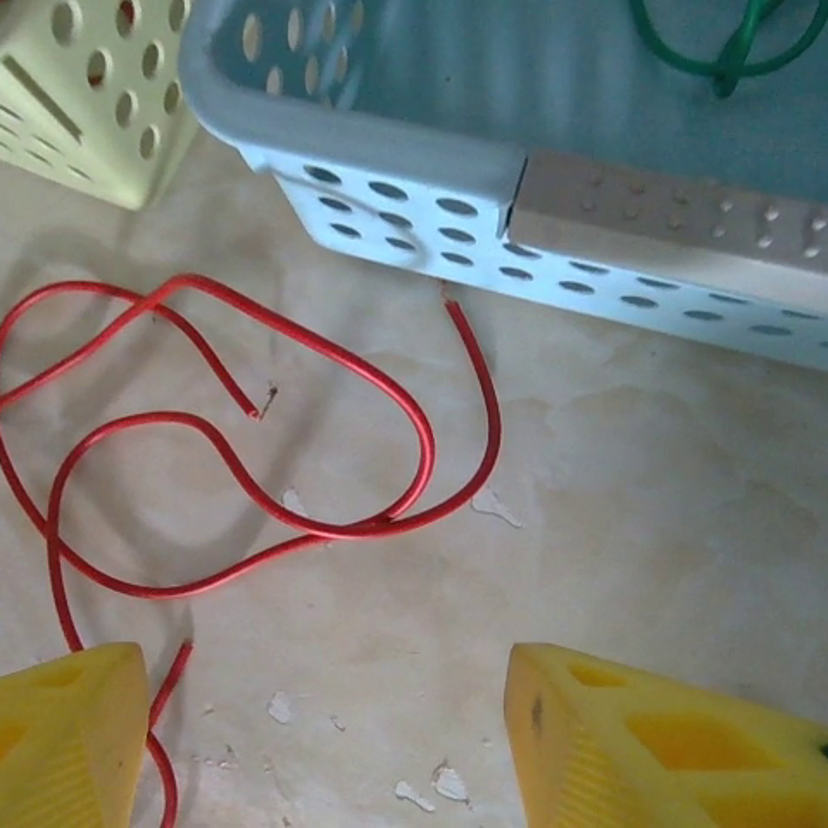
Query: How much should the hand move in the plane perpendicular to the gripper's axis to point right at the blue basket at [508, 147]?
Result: right by 0.029 m / up by 0.065 m
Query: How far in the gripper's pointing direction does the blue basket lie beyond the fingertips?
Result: approx. 0.047 m
